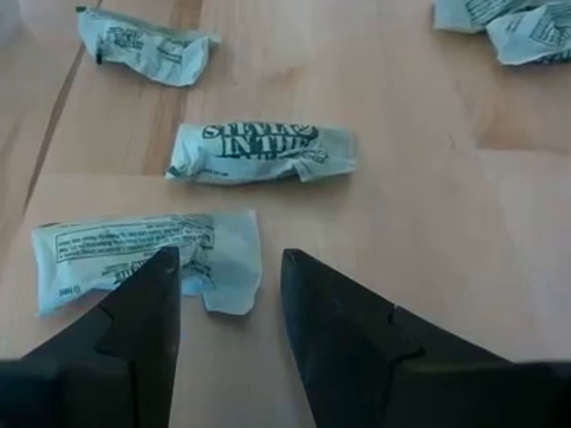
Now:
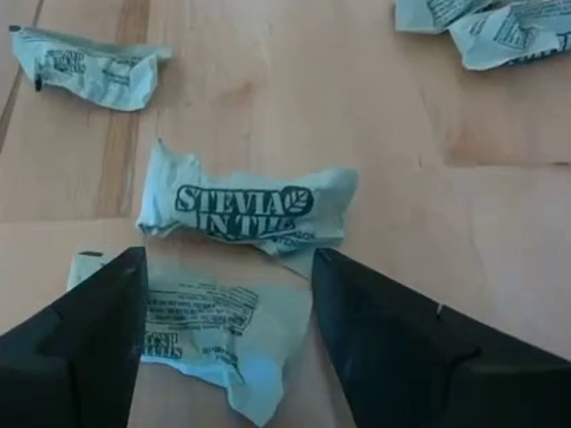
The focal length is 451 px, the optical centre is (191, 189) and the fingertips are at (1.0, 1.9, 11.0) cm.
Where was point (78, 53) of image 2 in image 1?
[137, 31]
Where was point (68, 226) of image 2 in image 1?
[117, 179]
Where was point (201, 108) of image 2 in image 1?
[246, 88]
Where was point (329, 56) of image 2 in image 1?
[369, 48]
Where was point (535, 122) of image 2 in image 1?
[570, 116]
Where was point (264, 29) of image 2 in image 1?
[308, 23]
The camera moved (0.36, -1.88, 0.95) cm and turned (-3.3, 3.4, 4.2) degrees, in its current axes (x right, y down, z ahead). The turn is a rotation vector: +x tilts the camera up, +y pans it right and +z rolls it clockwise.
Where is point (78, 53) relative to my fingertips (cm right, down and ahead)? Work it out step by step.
Same point in image 1: (137, 31)
Lens distortion: small
Without the rotation = (137, 31) rotated by (3.3, -3.4, -4.2) degrees = (95, 5)
Parallax in y = 5 − 53 = -48 px
Pixels from centre = 5 − 189 = -184 px
Depth = (focal length × move down − pixels from centre × move ahead) / parallax = (451 × (-1.88) − (-184) × 0.95) / (-48) = (-847.88 − (-174.8)) / (-48) = -673.08 / (-48) = 14.0 cm
Right of the camera = (x − centre x) × depth / focal length = (78 − 191) × 14.0 / 451 = -3.5 cm
Down from the camera = (y − centre y) × depth / focal length = (53 − 189) × 14.0 / 451 = -4.2 cm
From the fingertips = (right, down, depth) − fingertips = (-3.5, -4.2, 14.0) − (1.0, 1.9, 11.0) = (-4.5, -6.1, 3.0) cm
Between the fingers? no
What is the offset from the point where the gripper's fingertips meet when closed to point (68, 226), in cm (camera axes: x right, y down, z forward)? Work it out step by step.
Same point in image 1: (117, 179)
Lens distortion: small
Without the rotation = (117, 179) rotated by (3.3, -3.4, -4.2) degrees = (87, 159)
Parallax in y = 159 − 226 = -67 px
Pixels from centre = 159 − 189 = -30 px
Depth = (focal length × move down − pixels from centre × move ahead) / parallax = (451 × (-1.88) − (-30) × 0.95) / (-67) = (-847.88 − (-28.5)) / (-67) = -819.38 / (-67) = 12.2 cm
Right of the camera = (x − centre x) × depth / focal length = (68 − 191) × 12.2 / 451 = -3.3 cm
Down from the camera = (y − centre y) × depth / focal length = (226 − 189) × 12.2 / 451 = 1.0 cm
From the fingertips = (right, down, depth) − fingertips = (-3.3, 1.0, 12.2) − (1.0, 1.9, 11.0) = (-4.3, -0.9, 1.2) cm
Between the fingers? maybe
